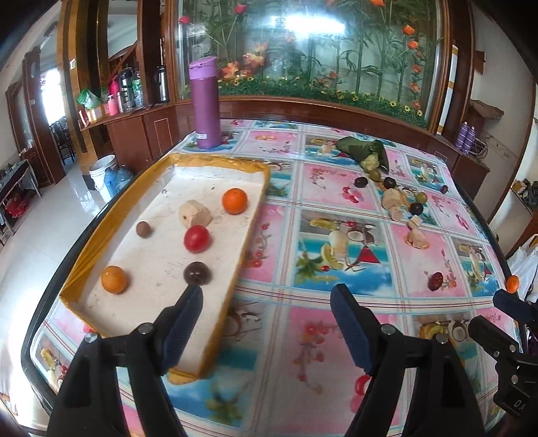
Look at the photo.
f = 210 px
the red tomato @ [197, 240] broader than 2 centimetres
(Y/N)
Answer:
Y
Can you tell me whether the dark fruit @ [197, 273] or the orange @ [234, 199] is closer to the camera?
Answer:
the dark fruit
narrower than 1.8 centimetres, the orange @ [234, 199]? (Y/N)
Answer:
N
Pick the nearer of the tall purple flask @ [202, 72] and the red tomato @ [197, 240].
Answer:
the red tomato
